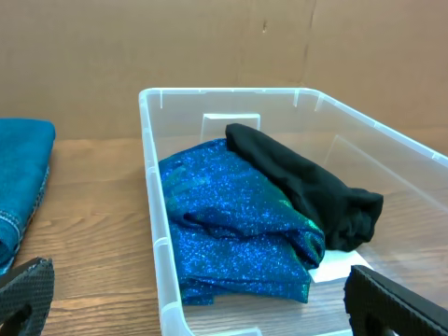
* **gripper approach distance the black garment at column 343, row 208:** 7.3 in
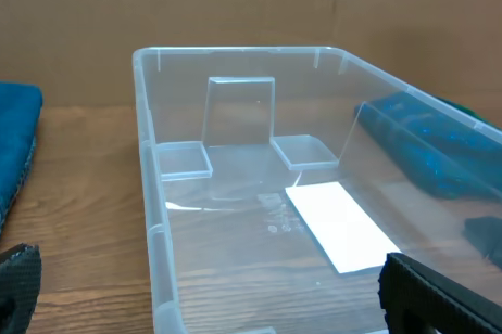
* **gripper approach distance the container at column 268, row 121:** 14.9 in
